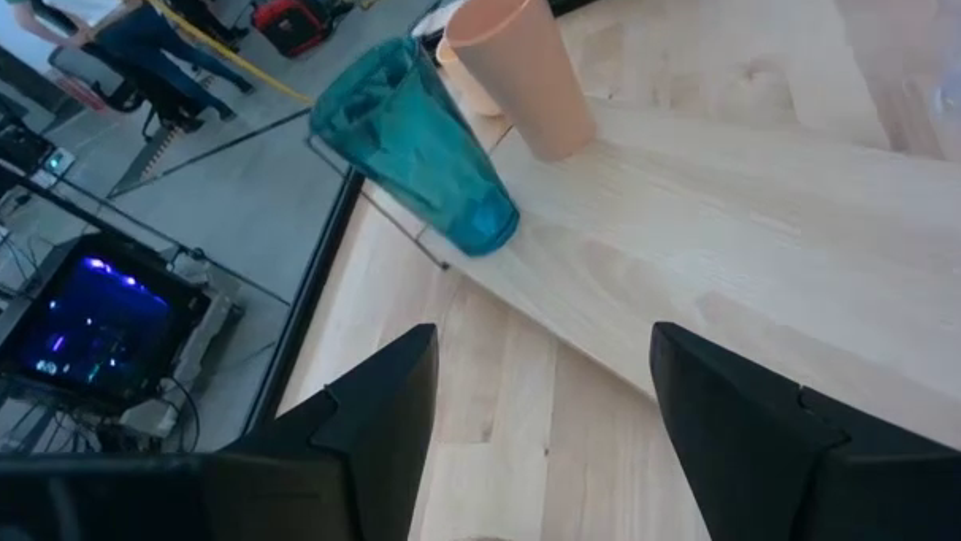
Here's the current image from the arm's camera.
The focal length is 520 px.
The in-plane displacement between the gripper axis and the tall teal translucent tumbler amounts to 7.8 cm to the left and 3.1 cm up.
